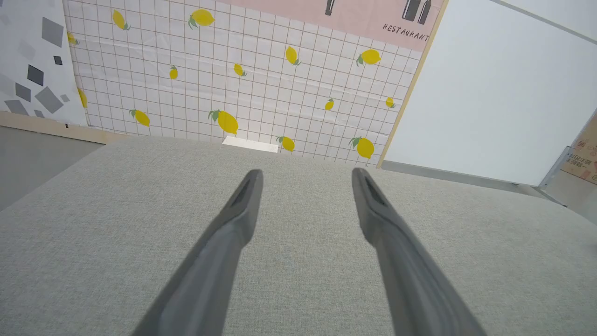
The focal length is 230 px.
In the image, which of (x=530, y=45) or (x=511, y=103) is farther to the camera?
(x=511, y=103)

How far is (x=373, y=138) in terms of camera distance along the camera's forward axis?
96.7 centimetres

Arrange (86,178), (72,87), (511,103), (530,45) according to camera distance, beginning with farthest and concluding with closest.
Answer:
(511,103)
(530,45)
(72,87)
(86,178)

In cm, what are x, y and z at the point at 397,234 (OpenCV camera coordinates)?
(3.2, 2.4, 7.1)

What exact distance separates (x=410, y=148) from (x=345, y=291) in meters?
1.124

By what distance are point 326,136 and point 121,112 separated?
839 mm

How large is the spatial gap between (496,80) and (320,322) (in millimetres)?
1326

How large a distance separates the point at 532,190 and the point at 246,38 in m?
1.819

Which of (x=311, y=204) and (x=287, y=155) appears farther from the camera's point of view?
(x=287, y=155)

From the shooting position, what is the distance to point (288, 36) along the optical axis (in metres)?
0.778

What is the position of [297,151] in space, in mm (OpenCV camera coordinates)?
(-1, -32, 977)

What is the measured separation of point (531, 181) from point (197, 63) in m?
1.899

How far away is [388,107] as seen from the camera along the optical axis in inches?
35.57

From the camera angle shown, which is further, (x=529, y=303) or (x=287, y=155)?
(x=287, y=155)

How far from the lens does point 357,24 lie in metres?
0.767

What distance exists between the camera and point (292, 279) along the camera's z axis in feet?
0.721

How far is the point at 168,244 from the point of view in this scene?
22.8 cm

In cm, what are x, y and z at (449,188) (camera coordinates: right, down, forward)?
(31.9, 6.2, 47.1)

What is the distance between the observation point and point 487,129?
1.138 metres

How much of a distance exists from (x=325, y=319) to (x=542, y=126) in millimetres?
1604

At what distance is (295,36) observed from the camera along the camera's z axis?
779 mm

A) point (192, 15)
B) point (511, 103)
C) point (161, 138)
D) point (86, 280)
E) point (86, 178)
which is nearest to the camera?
point (86, 280)

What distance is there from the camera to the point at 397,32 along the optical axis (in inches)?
30.80
